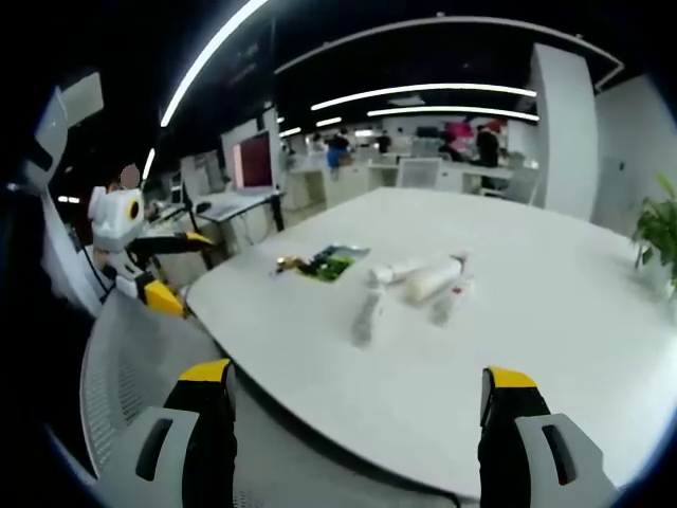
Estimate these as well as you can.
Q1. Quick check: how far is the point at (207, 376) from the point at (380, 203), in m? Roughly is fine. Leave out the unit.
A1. 0.93

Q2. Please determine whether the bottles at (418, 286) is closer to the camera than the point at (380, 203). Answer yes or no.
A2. Yes.

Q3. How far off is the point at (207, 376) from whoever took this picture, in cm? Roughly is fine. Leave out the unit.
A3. 8

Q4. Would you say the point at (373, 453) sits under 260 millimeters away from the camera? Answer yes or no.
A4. Yes.

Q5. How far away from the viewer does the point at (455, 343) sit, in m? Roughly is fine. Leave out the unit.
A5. 0.27

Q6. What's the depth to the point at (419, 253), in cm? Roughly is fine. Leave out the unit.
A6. 51

